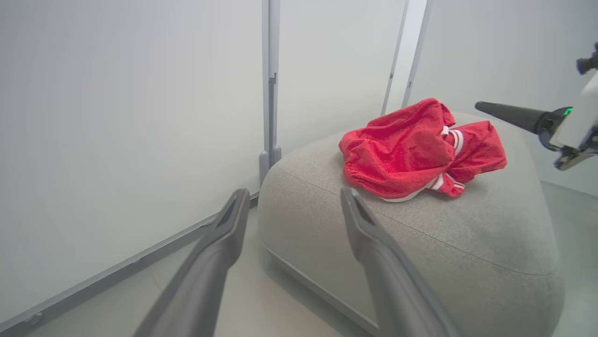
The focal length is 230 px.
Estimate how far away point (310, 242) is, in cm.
47.0
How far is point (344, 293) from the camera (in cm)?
45.6
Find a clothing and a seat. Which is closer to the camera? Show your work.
Clothing: at (402, 154), depth ≈ 39.6 cm
Seat: at (443, 233), depth ≈ 33.9 cm
Depths: 33.9 < 39.6
Closer: seat
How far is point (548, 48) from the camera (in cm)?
96.2
